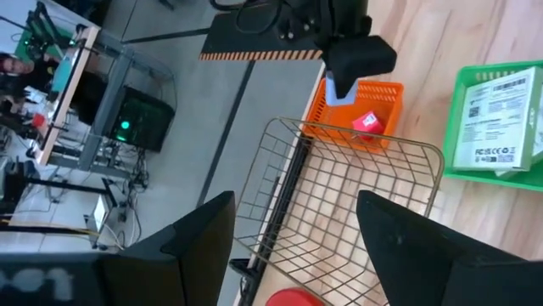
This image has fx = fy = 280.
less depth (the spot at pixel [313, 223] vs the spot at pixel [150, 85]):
The spot at pixel [313, 223]
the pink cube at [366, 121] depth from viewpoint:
0.456 metres
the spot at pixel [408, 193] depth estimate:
0.418 metres
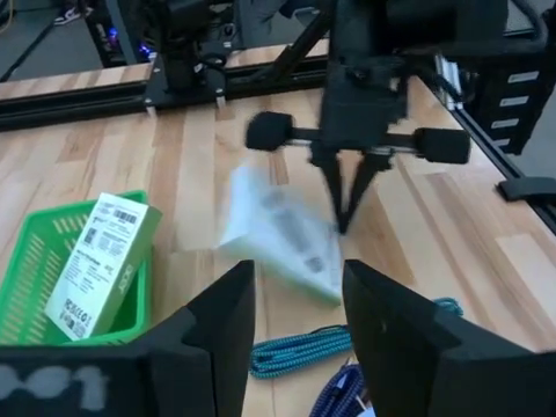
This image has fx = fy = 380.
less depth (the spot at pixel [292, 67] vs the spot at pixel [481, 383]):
The spot at pixel [481, 383]
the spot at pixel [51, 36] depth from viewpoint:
3.124 metres
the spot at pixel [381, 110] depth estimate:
0.264 metres
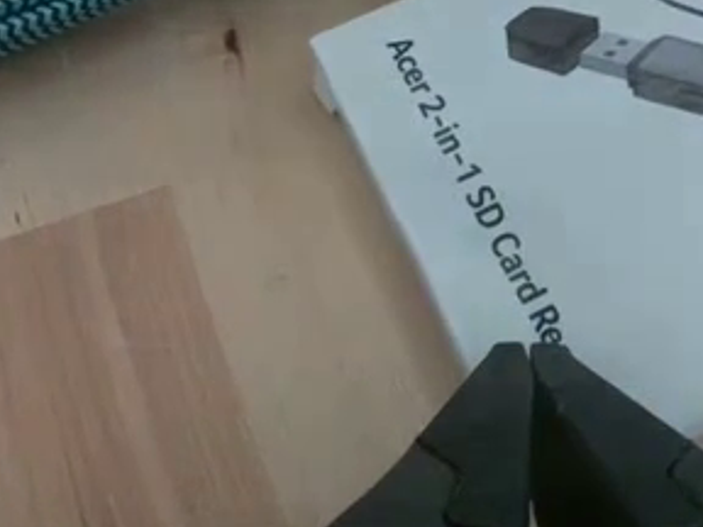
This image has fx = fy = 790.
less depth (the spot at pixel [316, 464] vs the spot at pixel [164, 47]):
The spot at pixel [316, 464]
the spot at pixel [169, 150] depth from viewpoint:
0.132 metres
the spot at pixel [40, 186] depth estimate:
0.131 metres
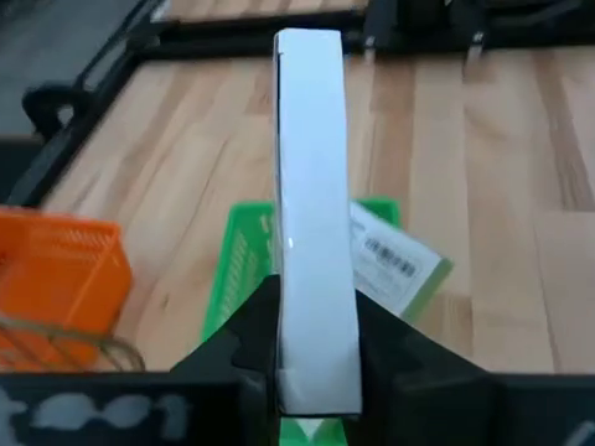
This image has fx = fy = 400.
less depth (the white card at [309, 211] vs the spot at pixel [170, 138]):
The white card at [309, 211]
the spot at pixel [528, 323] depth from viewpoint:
0.261 metres
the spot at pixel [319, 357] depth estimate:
0.074 metres
